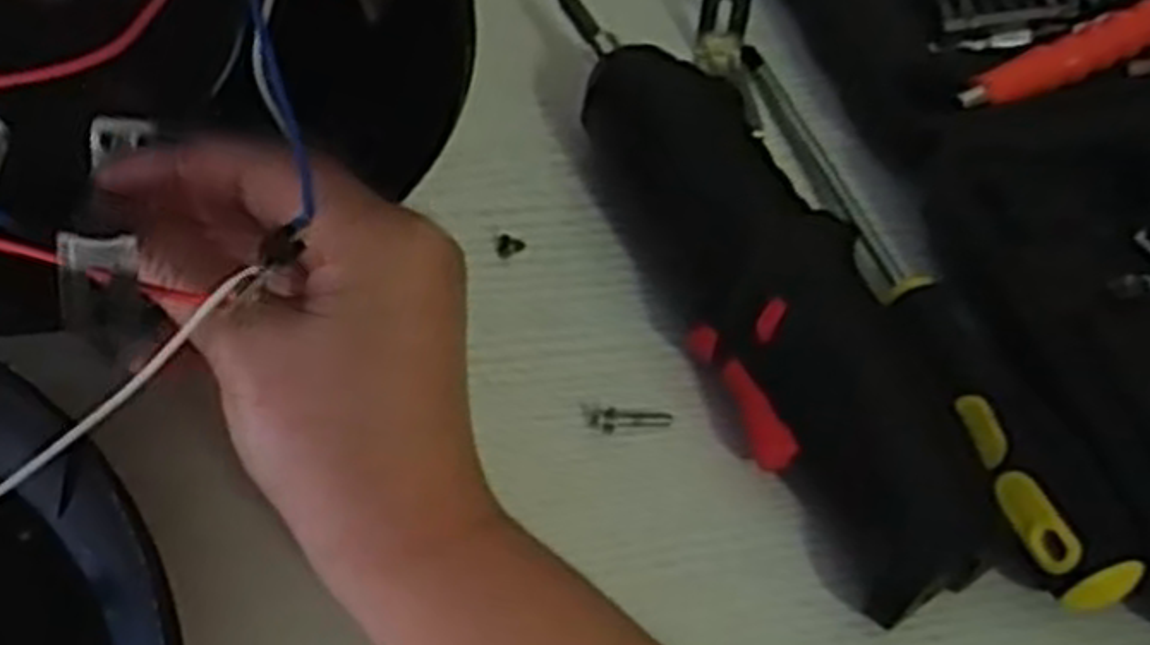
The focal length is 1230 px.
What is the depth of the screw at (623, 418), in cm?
36.0
